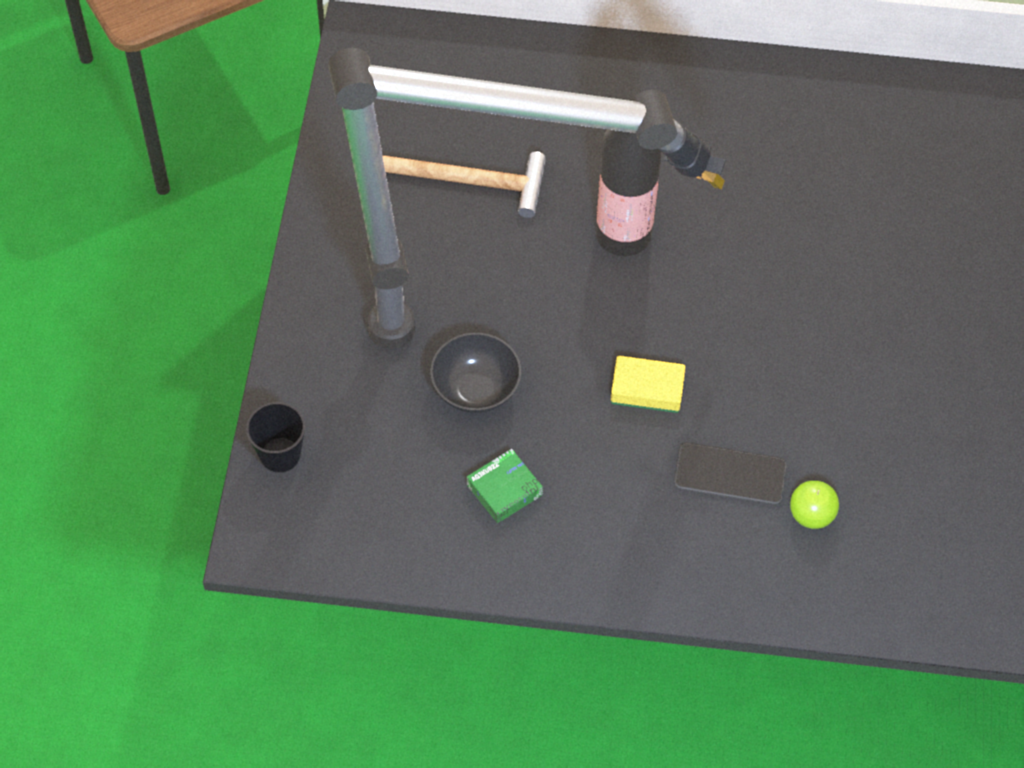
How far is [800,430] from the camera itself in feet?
10.035

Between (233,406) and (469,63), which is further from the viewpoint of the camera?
(233,406)

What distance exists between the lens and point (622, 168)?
9.933 ft

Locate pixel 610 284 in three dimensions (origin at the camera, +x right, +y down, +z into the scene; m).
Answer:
(0.152, -0.154, 3.189)

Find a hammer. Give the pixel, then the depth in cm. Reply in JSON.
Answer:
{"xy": [479, 177], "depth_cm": 326.3}

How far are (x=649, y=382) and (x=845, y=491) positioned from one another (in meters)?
0.328

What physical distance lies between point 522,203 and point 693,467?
0.524 meters

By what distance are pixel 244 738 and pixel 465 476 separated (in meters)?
0.775

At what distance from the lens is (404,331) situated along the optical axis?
3.098 meters

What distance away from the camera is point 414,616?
3.618 meters

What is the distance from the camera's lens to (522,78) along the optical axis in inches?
133.73

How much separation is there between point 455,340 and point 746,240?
1.653 feet

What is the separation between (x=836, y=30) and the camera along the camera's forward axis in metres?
3.396

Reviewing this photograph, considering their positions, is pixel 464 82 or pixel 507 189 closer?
pixel 464 82

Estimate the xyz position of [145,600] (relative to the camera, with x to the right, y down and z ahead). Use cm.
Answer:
(-64.3, 38.0, 362.7)

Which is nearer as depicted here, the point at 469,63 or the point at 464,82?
the point at 464,82

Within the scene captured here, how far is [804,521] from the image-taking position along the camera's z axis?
2.940 m

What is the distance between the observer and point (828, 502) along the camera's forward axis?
2930 millimetres

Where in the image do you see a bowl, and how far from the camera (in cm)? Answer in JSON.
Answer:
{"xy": [475, 372], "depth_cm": 309.9}
